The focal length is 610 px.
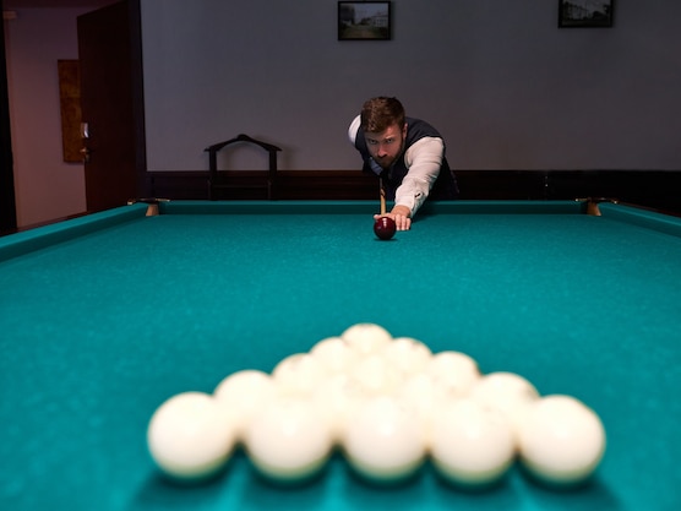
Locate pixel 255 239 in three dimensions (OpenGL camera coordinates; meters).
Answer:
(-0.28, 0.05, -2.01)

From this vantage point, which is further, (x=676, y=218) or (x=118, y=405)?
(x=676, y=218)

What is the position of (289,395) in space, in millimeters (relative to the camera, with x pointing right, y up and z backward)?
(-56, -154, -675)

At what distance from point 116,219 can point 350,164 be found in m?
2.56

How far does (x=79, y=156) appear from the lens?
6.84 metres

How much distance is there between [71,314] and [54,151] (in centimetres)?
651

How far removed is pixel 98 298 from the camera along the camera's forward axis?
1.23m

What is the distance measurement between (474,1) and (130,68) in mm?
2706

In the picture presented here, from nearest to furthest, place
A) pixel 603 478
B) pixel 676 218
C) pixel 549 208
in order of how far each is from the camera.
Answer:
pixel 603 478
pixel 676 218
pixel 549 208

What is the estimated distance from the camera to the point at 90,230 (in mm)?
2080

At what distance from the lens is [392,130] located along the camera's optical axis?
2.74 m

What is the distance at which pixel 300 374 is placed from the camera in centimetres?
70

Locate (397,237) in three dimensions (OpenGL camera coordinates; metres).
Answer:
(0.19, 0.06, -2.06)

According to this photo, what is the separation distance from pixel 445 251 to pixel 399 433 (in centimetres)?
126

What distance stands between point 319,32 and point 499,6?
1.32 m

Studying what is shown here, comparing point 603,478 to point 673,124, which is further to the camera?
point 673,124

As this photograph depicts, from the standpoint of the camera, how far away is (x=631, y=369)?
83 centimetres

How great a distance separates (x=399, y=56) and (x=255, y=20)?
1.09 meters

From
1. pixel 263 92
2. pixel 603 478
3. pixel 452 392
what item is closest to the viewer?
pixel 603 478

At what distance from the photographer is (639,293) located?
130cm

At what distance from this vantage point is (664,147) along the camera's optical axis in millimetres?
4600

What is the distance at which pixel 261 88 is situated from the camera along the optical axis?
15.0 feet
